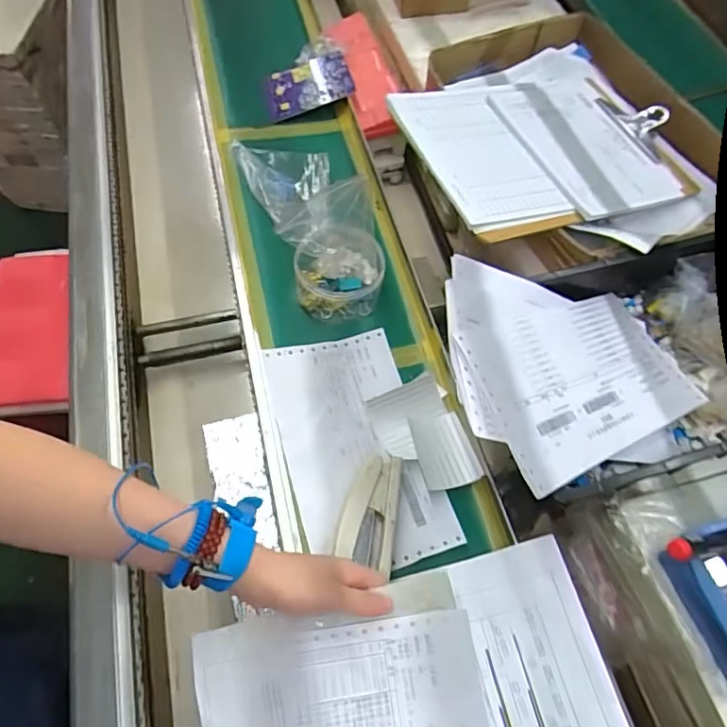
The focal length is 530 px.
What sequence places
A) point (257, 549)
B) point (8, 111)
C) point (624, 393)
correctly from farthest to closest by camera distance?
point (8, 111) → point (624, 393) → point (257, 549)

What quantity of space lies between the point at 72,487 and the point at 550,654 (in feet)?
1.242

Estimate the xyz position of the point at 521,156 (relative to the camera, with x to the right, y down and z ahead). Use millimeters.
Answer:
(169, -222, 571)

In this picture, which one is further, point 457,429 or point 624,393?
point 457,429

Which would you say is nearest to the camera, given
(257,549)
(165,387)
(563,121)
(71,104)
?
(257,549)

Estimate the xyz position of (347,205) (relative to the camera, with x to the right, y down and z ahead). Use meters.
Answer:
(-0.016, -0.161, 0.542)

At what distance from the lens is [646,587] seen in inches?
17.69

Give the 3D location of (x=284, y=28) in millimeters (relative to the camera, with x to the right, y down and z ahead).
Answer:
(-174, -738, 1175)

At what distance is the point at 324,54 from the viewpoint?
0.791 meters

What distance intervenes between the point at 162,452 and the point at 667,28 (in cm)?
129.7

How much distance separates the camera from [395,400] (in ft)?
1.763

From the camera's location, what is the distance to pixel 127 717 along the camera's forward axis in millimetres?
411

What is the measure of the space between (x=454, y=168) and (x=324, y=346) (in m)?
0.227

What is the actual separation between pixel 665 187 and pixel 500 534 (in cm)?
42.0

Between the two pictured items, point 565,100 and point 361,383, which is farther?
point 565,100

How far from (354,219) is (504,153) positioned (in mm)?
176

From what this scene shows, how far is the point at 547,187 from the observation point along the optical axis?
1.804 feet

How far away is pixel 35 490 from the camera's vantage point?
12.69 inches

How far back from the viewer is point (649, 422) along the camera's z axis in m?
0.481

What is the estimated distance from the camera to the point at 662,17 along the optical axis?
1.106 m

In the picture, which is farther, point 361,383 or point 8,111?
point 8,111

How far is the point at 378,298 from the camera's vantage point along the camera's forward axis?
60.8 centimetres

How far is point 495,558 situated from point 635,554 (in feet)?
0.393
